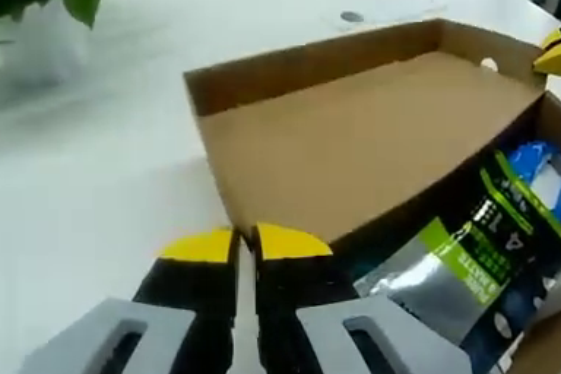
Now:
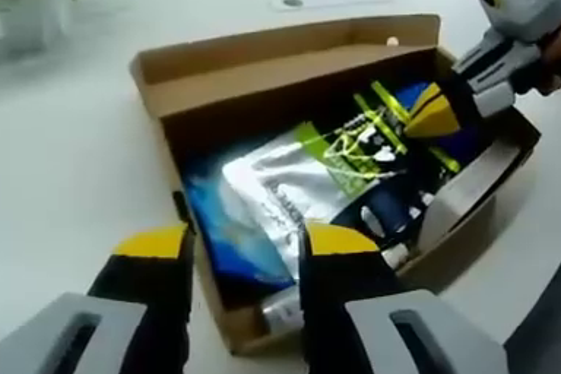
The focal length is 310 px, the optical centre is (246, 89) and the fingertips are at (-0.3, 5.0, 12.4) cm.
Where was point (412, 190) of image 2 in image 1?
[537, 279]
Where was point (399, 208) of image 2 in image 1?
[525, 301]
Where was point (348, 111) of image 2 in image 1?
[474, 196]
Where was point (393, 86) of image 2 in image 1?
[507, 147]
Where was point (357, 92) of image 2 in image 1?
[481, 168]
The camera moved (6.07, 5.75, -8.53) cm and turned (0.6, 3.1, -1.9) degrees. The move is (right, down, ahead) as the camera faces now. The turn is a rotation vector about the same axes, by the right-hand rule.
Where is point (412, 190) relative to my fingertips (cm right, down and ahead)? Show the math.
Same point in image 1: (537, 279)
Lens distortion: too large to triangulate
Estimated depth: about 19.8 cm
Right of the camera: about 12.4 cm
Down from the camera: about 7.5 cm
From the fingertips = (right, down, depth) - fingertips = (12.4, 7.5, 19.8) - (-0.3, 5.0, 12.4) = (12.7, 2.5, 7.4) cm
Is that point where the fingertips would close? no
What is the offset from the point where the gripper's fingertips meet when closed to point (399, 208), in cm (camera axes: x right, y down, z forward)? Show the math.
Same point in image 1: (525, 301)
Lens distortion: too large to triangulate
Estimated depth: about 19.1 cm
Right of the camera: about 11.0 cm
Down from the camera: about 8.5 cm
From the fingertips = (right, down, depth) - fingertips = (11.0, 8.5, 19.1) - (-0.3, 5.0, 12.4) = (11.3, 3.5, 6.7) cm
Is that point where the fingertips would close? no
